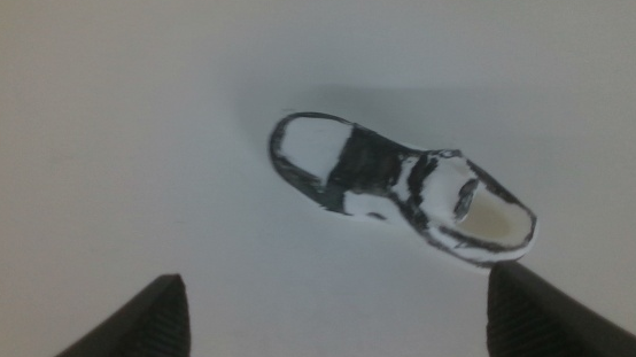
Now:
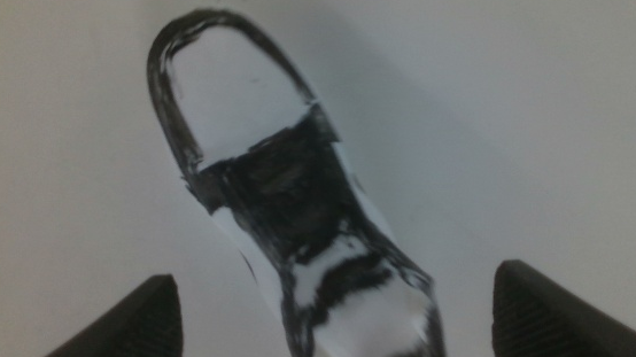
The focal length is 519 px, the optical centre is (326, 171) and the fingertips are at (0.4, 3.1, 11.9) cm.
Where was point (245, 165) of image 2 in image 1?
[341, 166]
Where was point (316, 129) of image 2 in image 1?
[361, 131]
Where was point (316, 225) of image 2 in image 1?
[389, 166]
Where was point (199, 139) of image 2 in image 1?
[314, 172]
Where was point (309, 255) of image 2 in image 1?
[395, 180]
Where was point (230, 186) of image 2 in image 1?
[341, 179]
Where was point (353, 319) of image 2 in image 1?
[432, 189]
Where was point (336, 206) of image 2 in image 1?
[392, 152]
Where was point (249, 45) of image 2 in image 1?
[308, 118]
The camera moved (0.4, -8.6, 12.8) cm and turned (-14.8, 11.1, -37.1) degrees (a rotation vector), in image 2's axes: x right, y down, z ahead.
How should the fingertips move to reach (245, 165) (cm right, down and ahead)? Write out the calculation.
Same point in image 1: (341, 166)
Lens distortion: small
Corrected for the turn = (341, 166) rotated by (14.8, -11.1, 37.1) degrees = (289, 15)
Parallax in y = 15 - 165 = -150 px
Pixels from centre = 15 - 171 = -156 px
Depth = (focal length * move down - pixels from centre * move ahead) / parallax = (519 * (-8.6) - (-156) * 12.8) / (-150) = (-4463.4 - (-1996.8)) / (-150) = -2466.6 / (-150) = 16.4 cm
Right of the camera = (x - centre x) * depth / focal length = (245 - 326) * 16.4 / 519 = -2.6 cm
Down from the camera = (y - centre y) * depth / focal length = (165 - 171) * 16.4 / 519 = -0.2 cm
From the fingertips = (right, down, depth) - fingertips = (-2.6, -0.2, 16.4) - (0.4, 3.1, 11.9) = (-3.0, -3.3, 4.5) cm
If I closed now, would that point be between the fingertips? no
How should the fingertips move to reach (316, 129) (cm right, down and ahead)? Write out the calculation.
Same point in image 1: (361, 131)
Lens distortion: small
Corrected for the turn = (361, 131) rotated by (14.8, -11.1, 37.1) degrees = (328, -2)
Parallax in y = -2 - 129 = -131 px
Pixels from centre = -2 - 171 = -173 px
Depth = (focal length * move down - pixels from centre * move ahead) / parallax = (519 * (-8.6) - (-173) * 12.8) / (-131) = (-4463.4 - (-2214.4)) / (-131) = -2249 / (-131) = 17.2 cm
Right of the camera = (x - centre x) * depth / focal length = (316 - 326) * 17.2 / 519 = -0.3 cm
Down from the camera = (y - centre y) * depth / focal length = (129 - 171) * 17.2 / 519 = -1.4 cm
From the fingertips = (right, down, depth) - fingertips = (-0.3, -1.4, 17.2) - (0.4, 3.1, 11.9) = (-0.7, -4.5, 5.3) cm
If I closed now, would that point be between the fingertips? no
